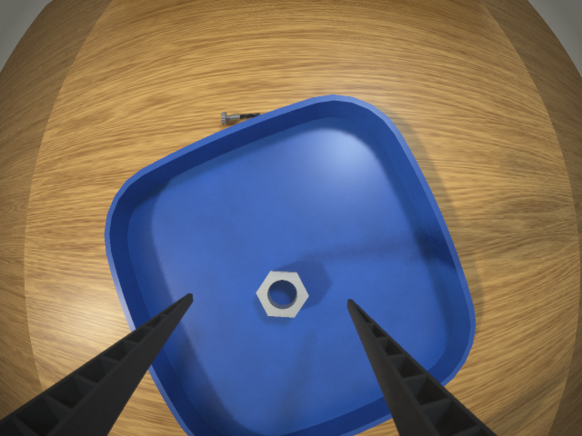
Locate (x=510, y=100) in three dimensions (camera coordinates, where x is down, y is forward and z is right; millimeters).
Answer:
(-166, 226, 309)

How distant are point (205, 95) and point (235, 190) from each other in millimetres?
109

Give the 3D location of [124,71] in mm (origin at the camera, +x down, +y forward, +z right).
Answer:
(-187, 229, -213)

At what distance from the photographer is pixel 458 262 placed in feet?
0.530

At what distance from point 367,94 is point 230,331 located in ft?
0.813

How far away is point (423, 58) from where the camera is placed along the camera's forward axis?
0.231 metres

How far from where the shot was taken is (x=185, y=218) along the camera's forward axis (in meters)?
0.194

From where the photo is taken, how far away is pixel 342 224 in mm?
193

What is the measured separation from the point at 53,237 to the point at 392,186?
36.2 centimetres

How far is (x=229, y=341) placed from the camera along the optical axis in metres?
0.177

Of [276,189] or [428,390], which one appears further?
[276,189]

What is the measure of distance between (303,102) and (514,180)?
0.835ft

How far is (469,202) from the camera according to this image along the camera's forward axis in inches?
7.87

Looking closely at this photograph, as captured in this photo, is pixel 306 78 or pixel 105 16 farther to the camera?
pixel 105 16

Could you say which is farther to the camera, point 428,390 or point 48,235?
point 48,235

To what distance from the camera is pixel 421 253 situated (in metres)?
0.189

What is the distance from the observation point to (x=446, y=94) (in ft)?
0.727
